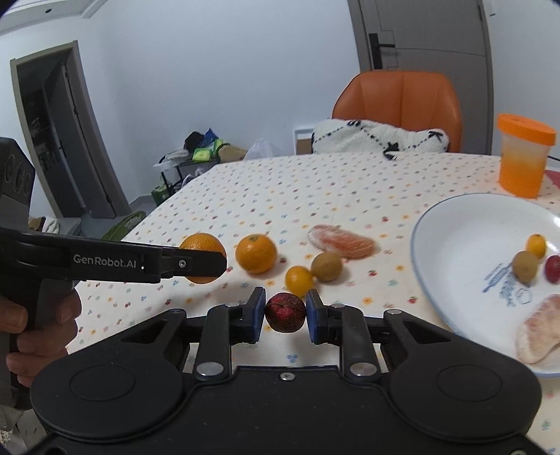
- Estimate depth: the orange at (255, 251). Measure in meters. Tell me briefly.
- About 0.234 m.
- I'd like to know the width of the orange at (255, 251). Measure in meters. Tell me briefly.
- Somewhere near 0.038 m.
